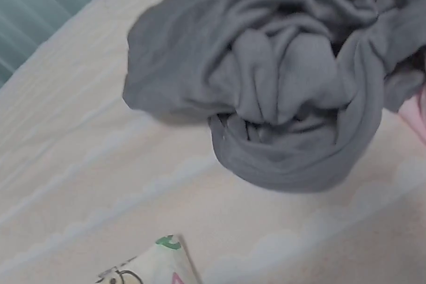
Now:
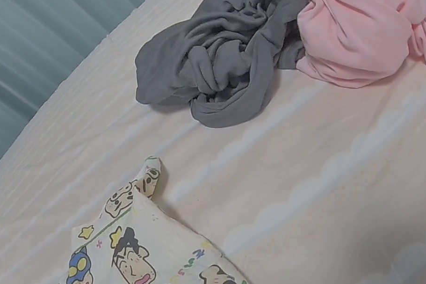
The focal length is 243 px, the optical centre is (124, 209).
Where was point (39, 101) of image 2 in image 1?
[16, 64]
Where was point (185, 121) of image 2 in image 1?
[198, 152]
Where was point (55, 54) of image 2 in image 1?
[42, 12]
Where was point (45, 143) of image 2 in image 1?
[10, 121]
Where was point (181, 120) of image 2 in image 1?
[191, 146]
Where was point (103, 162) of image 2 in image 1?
[67, 181]
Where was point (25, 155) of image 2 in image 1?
out of view
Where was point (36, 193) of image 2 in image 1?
out of view
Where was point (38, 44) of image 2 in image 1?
out of view
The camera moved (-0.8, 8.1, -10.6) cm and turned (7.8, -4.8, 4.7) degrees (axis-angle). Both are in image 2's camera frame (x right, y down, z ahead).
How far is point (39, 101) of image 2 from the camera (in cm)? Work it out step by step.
Match in image 1: (16, 64)
Lens distortion: too large to triangulate
Depth by eye: about 132.2 cm
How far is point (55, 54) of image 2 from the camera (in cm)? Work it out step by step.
Match in image 1: (42, 12)
Lens distortion: too large to triangulate
Depth by eye: about 114.8 cm
